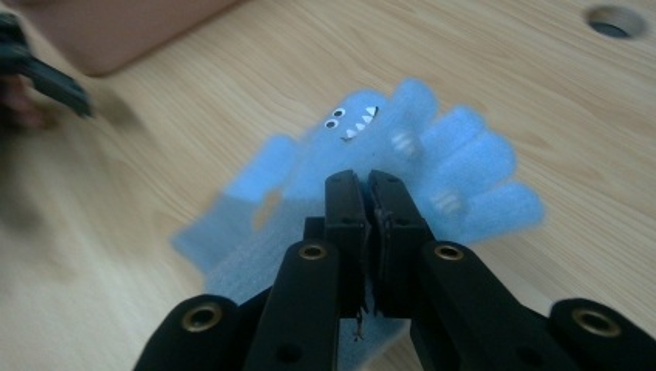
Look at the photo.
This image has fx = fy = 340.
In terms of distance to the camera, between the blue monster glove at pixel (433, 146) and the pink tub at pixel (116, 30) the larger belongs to the pink tub.
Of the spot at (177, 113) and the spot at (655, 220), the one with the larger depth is the spot at (177, 113).
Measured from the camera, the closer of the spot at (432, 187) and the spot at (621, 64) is the spot at (432, 187).
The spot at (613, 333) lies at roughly 5 cm from the camera.
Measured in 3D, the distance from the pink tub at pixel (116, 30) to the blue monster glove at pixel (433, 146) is 27 cm.
